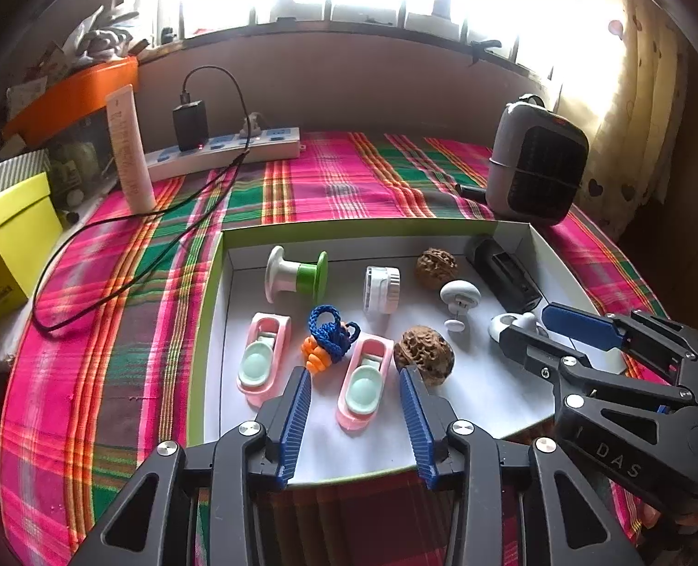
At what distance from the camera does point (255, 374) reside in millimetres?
115

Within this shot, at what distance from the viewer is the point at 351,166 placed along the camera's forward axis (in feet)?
1.09

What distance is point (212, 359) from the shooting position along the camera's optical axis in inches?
5.00

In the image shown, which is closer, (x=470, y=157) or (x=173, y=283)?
(x=173, y=283)

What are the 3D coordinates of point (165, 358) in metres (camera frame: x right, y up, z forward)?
(-0.110, -0.043, 0.140)

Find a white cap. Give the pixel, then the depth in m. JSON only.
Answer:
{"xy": [380, 288], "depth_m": 0.153}

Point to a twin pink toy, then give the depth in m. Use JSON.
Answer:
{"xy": [262, 357], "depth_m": 0.121}

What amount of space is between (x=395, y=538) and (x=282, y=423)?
0.261ft

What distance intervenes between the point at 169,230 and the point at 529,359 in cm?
29.4

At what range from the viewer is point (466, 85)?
1.486 feet

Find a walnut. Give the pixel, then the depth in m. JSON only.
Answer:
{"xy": [423, 354], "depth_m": 0.124}

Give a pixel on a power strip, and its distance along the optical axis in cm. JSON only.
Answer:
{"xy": [226, 151], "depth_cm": 31.3}

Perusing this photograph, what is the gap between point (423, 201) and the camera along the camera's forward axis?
27.4cm

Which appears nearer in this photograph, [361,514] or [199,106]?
[361,514]

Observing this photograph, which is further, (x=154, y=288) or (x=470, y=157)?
(x=470, y=157)

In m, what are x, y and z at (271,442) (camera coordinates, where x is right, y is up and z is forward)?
(-0.023, -0.046, 0.071)

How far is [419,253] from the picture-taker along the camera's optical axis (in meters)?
0.21

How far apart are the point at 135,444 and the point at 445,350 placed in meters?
0.17

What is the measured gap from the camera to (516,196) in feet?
0.81

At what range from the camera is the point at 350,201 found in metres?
0.27

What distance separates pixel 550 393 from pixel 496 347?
5.0cm
